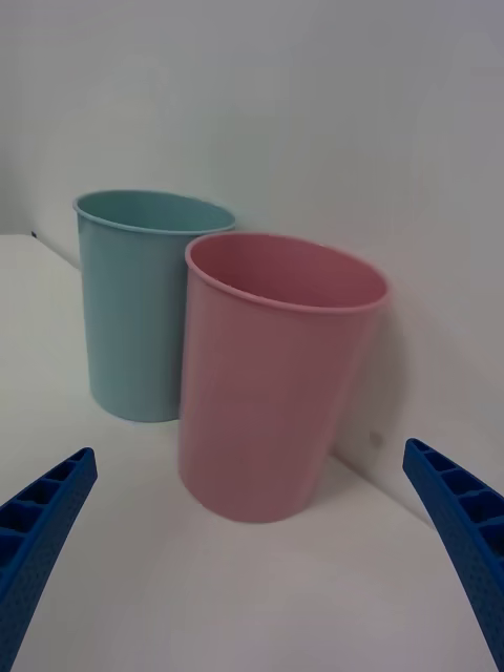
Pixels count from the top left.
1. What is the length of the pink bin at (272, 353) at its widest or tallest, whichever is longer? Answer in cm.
26.3 centimeters.
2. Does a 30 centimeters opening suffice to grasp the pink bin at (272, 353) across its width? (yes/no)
Yes.
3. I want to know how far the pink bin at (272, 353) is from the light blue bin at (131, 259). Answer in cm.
16.6 centimeters.
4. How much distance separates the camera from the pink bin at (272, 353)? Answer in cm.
28.3 centimeters.
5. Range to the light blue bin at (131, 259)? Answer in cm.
36.7 centimeters.
